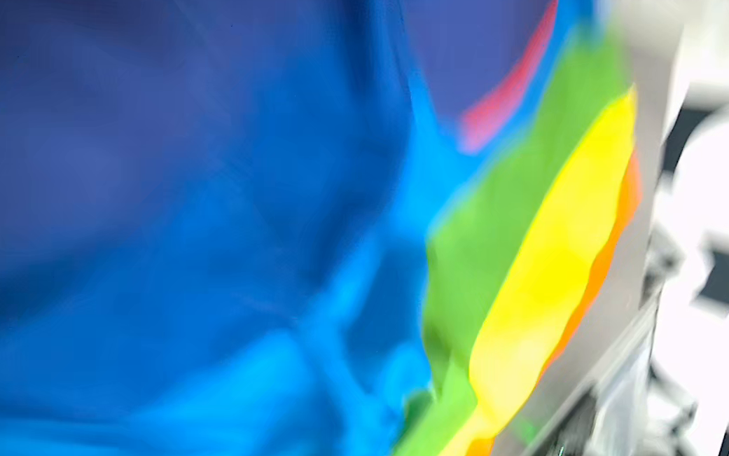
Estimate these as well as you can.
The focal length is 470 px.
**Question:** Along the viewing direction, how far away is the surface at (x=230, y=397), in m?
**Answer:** 0.182 meters.

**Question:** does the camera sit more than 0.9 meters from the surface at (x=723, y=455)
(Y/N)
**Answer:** N.

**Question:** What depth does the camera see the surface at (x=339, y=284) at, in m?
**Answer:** 0.187 meters.

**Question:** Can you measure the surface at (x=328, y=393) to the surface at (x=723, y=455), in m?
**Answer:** 0.716 meters.

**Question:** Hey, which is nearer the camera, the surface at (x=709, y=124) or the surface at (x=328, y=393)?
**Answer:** The surface at (x=328, y=393).

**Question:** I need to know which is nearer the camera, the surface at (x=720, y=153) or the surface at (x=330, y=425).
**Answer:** The surface at (x=330, y=425).

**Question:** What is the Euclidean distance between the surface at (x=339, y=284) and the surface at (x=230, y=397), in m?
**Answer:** 0.052 meters.

